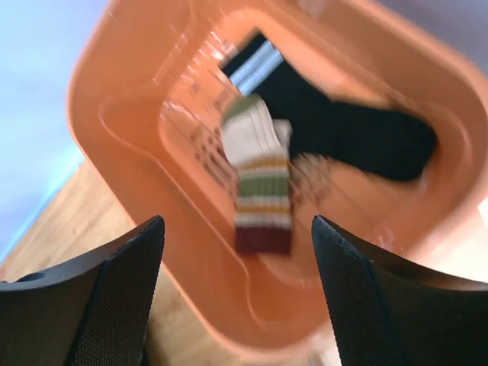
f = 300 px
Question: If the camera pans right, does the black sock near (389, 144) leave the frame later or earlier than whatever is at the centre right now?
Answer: Later.

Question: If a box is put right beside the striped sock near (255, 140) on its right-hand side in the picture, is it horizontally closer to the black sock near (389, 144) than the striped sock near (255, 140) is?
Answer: Yes.

